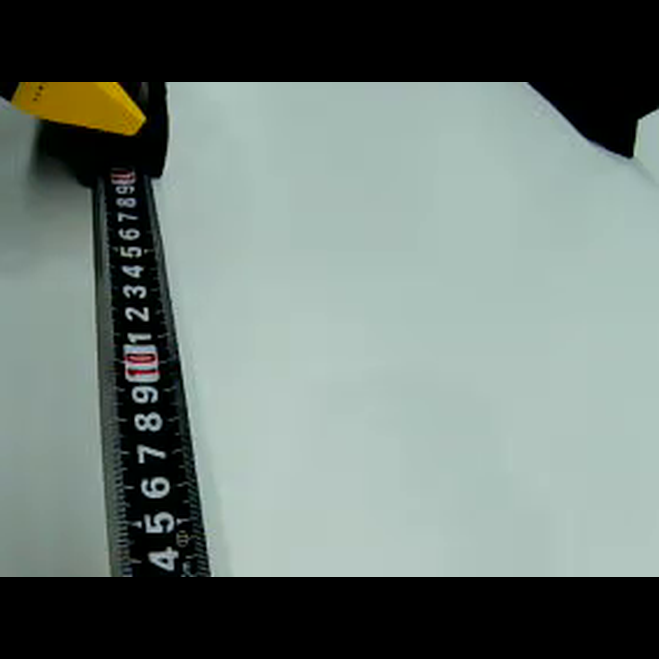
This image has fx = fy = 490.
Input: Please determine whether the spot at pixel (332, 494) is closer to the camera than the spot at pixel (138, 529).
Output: No
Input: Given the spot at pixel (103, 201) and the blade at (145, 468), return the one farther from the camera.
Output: The spot at pixel (103, 201)
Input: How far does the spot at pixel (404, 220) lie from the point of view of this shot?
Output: 8.7 inches
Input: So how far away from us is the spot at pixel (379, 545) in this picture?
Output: 5.3 inches
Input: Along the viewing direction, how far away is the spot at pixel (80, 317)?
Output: 6.2 inches
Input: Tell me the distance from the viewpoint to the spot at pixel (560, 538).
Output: 5.9 inches
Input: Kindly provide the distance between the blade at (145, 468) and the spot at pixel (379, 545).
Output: 2.8 inches
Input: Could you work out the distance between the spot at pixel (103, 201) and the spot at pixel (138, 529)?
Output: 5.2 inches
